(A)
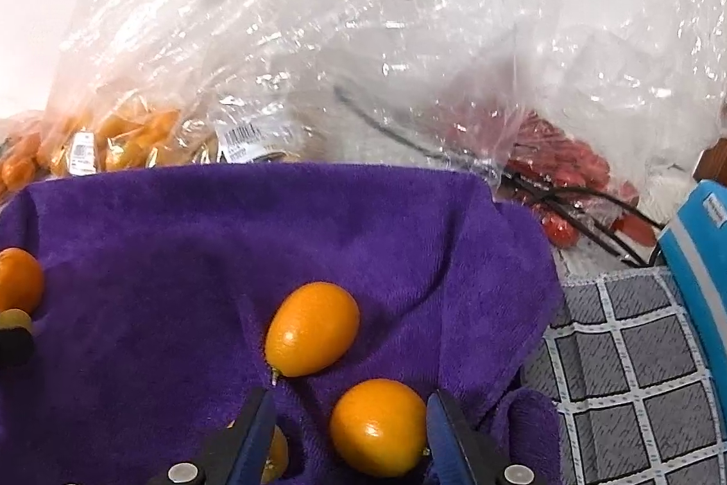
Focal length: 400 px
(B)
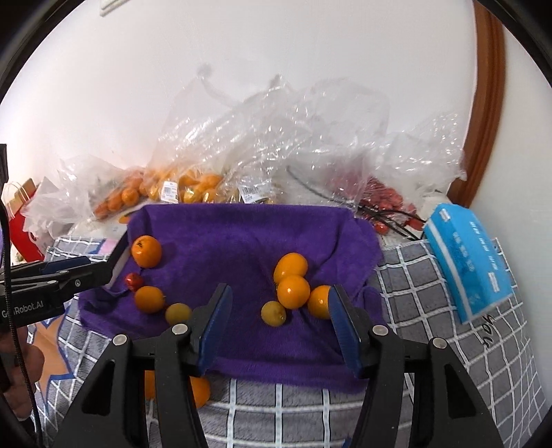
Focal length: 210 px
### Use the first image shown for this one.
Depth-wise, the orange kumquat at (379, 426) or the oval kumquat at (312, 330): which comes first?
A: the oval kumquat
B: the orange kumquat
B

